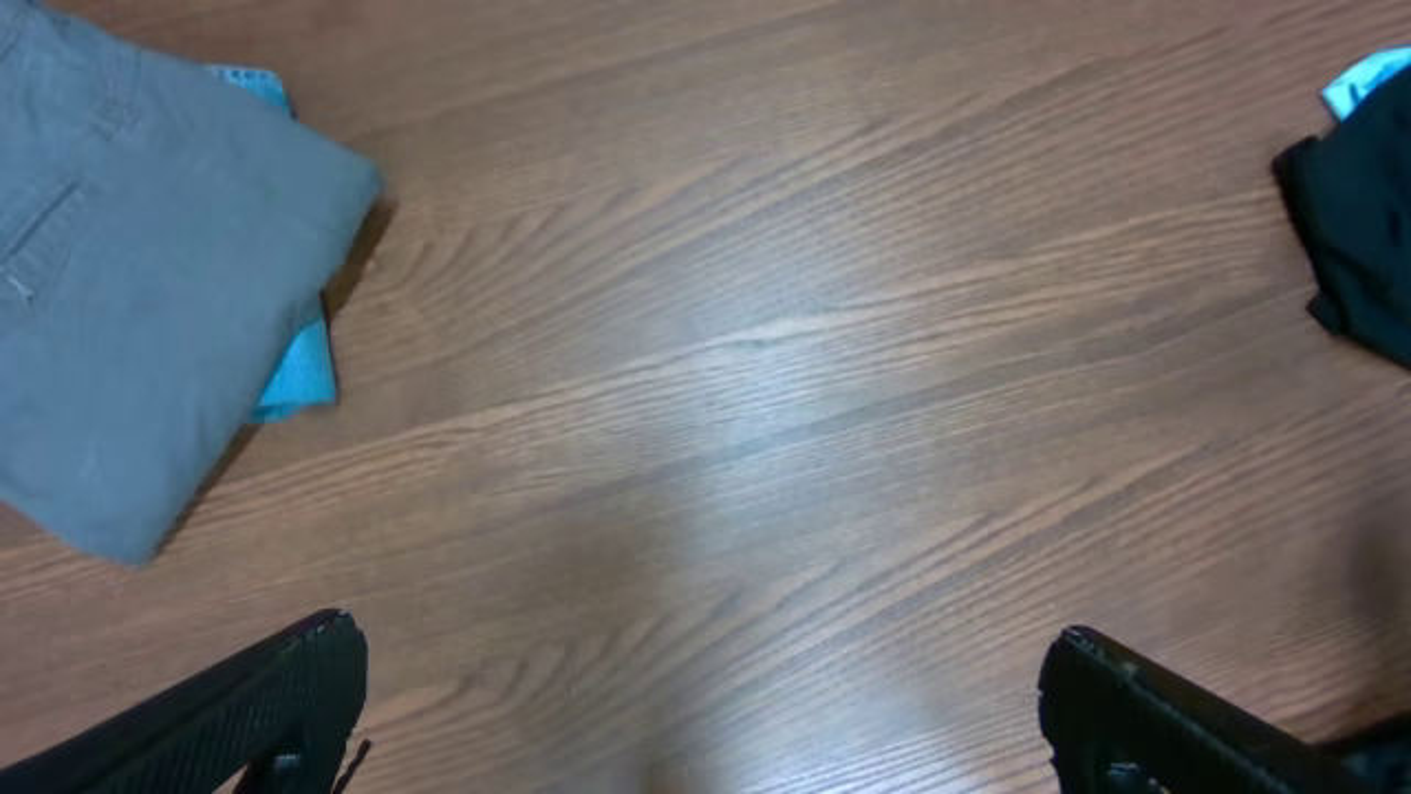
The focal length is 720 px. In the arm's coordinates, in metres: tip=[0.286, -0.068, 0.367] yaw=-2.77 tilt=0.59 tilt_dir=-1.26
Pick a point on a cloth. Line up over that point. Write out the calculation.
Cloth: pixel (184, 201)
Spot straight below the gripper: (679, 528)
Error right in the image ≈ -0.282 m
Error up in the image ≈ 0.182 m
Image right, in the arm's axes = (cos(yaw), sin(yaw)) = (cos(-2.77), sin(-2.77)) = (-0.932, -0.363)
Image up, in the arm's axes = (-sin(yaw), cos(yaw)) = (0.363, -0.932)
Move = error right × image right + error up × image up = -0.282 × (-0.932, -0.363) + 0.182 × (0.363, -0.932) = (0.329, -0.067) m
New position = tip + move = (0.286, -0.068) + (0.329, -0.067) = (0.615, -0.135) m
Distance to move = √(0.329² + (-0.067)²) = 0.336 m
Lined up before moving (within 0.02 m)? 0.336 ≥ 0.02, so no
